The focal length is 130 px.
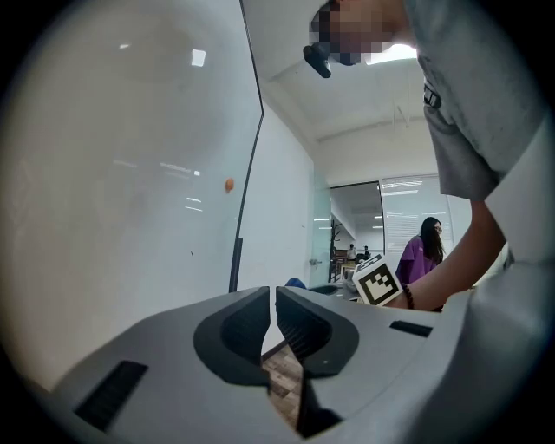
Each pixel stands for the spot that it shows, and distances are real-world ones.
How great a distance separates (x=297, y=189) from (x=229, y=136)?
1190 mm

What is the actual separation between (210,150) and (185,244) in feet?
0.60

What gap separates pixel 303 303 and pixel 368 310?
4.0 cm

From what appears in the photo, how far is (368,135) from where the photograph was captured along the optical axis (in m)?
1.98

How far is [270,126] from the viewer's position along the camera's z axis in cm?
113.0

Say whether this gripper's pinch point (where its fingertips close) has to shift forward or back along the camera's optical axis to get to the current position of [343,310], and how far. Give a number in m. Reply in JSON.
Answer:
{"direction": "back", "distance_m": 0.048}

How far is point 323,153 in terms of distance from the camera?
2.42 meters

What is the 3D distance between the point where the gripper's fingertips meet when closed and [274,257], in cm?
99.4

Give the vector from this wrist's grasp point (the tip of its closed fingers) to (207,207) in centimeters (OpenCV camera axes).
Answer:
(-14.7, -8.1, 13.2)

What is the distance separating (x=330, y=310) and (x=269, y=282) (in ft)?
3.44

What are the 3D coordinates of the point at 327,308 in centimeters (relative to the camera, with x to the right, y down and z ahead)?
(2.9, 5.1, 6.6)

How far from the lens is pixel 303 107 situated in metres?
1.84

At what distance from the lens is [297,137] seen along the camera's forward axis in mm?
1634

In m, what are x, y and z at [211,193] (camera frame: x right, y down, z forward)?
(-0.137, -0.058, 0.250)

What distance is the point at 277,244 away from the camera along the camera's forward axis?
1106mm

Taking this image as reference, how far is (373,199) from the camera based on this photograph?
7.885ft

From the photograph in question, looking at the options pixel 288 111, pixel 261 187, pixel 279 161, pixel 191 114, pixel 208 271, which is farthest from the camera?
pixel 288 111

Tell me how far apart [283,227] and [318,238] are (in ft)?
2.37

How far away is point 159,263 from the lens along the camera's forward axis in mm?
133

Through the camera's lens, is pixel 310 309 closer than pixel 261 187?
Yes

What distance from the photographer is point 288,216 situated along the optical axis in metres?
1.25

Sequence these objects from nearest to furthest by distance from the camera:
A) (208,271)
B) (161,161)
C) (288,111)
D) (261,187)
(161,161) < (208,271) < (261,187) < (288,111)

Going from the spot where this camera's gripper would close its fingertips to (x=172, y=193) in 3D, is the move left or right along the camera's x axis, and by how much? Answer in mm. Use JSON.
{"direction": "left", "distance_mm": 154}

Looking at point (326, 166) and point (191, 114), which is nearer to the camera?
point (191, 114)

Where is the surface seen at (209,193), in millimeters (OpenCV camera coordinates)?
(-137, -56, 243)

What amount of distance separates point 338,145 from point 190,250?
2981 mm
